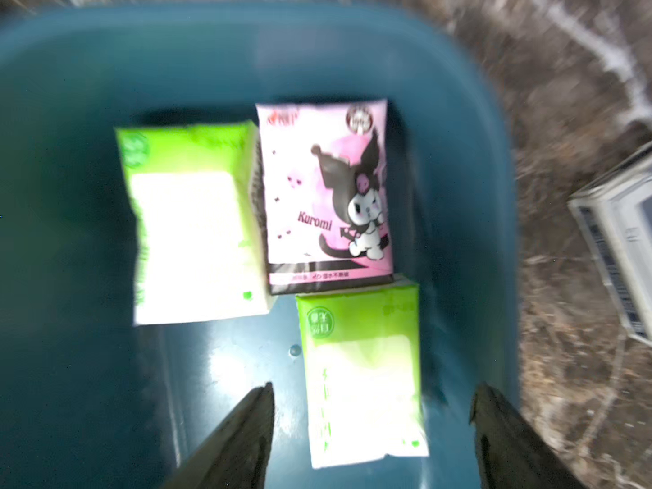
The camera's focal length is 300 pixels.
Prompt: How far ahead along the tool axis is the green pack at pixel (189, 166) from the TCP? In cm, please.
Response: 4.7 cm

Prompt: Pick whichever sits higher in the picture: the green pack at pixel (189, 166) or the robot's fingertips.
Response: the green pack at pixel (189, 166)

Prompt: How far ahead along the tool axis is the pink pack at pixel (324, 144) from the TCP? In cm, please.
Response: 5.7 cm

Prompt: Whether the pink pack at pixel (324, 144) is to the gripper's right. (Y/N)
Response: N

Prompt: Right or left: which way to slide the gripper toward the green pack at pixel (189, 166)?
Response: left

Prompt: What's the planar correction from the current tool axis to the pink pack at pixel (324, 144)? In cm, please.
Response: 1.9 cm to the left, then 6.1 cm up

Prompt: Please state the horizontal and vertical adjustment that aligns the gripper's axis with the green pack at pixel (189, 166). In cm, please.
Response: 6.8 cm to the left, then 5.5 cm up

